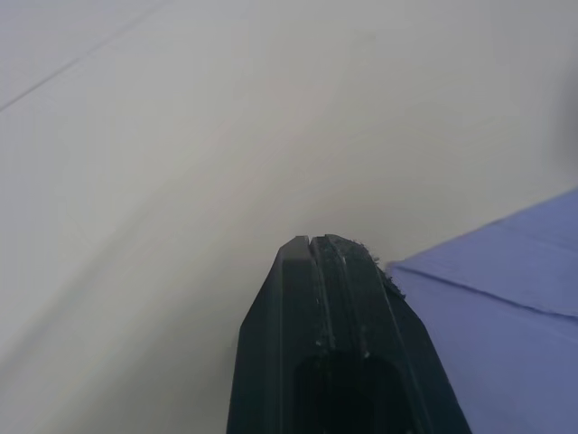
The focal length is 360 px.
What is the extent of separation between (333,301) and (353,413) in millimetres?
18

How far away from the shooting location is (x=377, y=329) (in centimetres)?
5.9

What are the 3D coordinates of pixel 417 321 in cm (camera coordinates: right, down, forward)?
(2.3, 1.8, 6.2)

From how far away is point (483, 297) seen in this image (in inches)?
4.23

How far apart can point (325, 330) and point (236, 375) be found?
1.7 centimetres

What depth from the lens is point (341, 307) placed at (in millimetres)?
62

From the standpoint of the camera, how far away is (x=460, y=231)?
0.397 ft

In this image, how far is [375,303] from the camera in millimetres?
63

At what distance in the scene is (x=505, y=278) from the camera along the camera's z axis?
11.0cm

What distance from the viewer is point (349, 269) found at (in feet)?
0.227

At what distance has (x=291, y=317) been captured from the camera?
2.37 inches

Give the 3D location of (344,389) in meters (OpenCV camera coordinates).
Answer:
(0.009, 0.028, 0.057)

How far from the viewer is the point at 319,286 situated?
0.066m

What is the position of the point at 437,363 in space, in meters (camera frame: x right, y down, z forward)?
(0.024, 0.024, 0.057)
